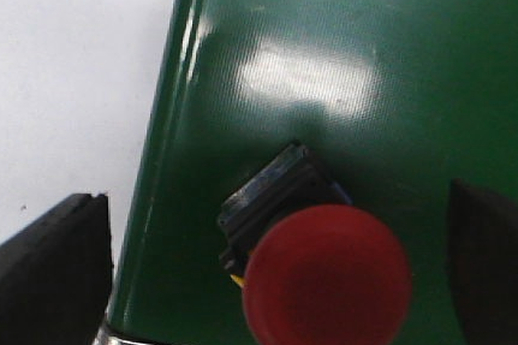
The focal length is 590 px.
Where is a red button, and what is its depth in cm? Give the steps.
Pixel: (327, 293)
Opposite edges: (246, 280), (410, 298)
Size in the image = sqrt((410 - 246)^2 + (298 - 280)^2) = 165 px
Physical size: about 3.8 cm
Distance = focal length * physical size / size in the image = 590 * 3.8 / 165 = 13.6 cm
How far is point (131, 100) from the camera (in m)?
0.265
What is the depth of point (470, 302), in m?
0.106
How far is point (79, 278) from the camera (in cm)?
9.8
